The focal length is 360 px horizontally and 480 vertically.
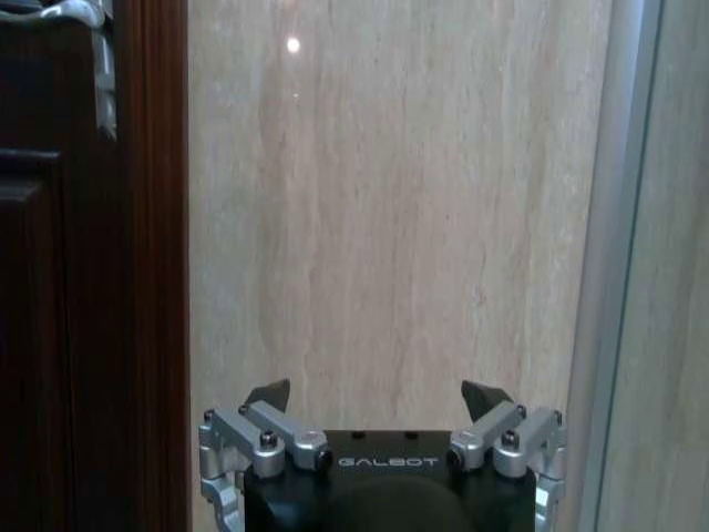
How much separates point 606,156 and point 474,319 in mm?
228

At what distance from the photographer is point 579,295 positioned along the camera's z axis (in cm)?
48.6

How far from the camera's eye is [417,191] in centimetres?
43.5

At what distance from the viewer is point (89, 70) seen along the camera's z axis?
455 millimetres

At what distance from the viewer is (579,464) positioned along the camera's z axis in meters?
0.481

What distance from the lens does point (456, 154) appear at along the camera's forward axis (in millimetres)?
436

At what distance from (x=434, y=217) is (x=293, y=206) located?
172 millimetres

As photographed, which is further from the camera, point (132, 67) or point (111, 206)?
point (111, 206)

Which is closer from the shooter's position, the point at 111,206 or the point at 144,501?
the point at 144,501

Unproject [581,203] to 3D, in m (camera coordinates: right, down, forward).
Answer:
(0.295, -0.068, 0.471)

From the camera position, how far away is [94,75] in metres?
0.456

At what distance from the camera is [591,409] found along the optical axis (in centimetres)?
47.6

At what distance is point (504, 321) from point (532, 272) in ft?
0.202

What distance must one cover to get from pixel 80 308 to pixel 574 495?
0.700 meters

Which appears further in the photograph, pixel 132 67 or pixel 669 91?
pixel 669 91

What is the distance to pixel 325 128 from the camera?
409 millimetres

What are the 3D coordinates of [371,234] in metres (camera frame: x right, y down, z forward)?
(0.017, -0.034, 0.433)

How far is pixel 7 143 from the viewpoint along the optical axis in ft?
1.486

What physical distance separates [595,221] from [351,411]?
1.213 ft

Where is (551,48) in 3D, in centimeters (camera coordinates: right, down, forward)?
(23.8, -20.6, 43.9)
